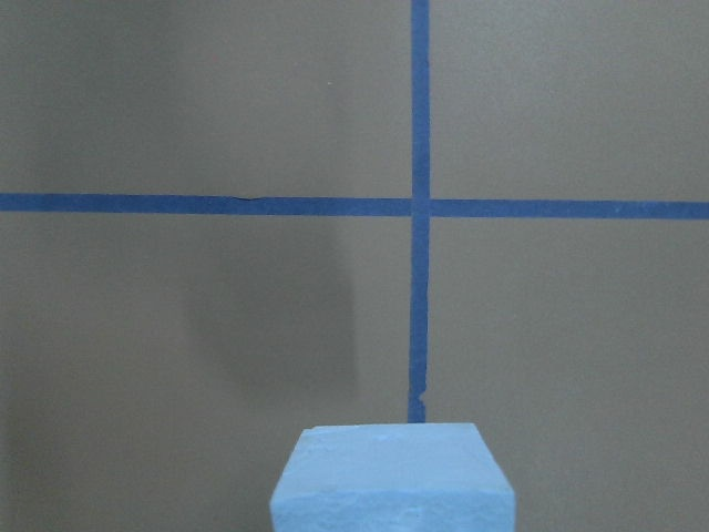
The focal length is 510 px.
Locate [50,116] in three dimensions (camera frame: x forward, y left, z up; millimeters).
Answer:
(277, 165, 82)

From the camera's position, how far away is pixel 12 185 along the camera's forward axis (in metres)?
0.277

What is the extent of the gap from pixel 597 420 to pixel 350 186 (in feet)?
0.612

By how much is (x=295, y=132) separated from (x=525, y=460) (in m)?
0.219

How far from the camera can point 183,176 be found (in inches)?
10.95

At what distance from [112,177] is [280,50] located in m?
0.114

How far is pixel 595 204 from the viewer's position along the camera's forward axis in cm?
28.2

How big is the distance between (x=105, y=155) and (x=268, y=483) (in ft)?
0.650

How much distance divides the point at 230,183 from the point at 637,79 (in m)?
0.230

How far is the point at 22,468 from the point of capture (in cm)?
27.7

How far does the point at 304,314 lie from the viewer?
27.9 cm

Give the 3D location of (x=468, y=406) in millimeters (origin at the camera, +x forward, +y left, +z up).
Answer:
(281, -62, -75)

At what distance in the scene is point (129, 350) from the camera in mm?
278

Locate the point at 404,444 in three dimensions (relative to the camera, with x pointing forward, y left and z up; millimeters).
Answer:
(160, -16, -55)

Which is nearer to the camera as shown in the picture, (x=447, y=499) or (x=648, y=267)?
(x=447, y=499)

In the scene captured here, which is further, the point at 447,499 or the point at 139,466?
the point at 139,466

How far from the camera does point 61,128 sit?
0.910 feet

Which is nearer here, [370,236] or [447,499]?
[447,499]

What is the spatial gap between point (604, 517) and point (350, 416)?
15.0 cm

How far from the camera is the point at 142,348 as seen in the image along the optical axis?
278 millimetres

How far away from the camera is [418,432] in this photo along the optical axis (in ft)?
0.552
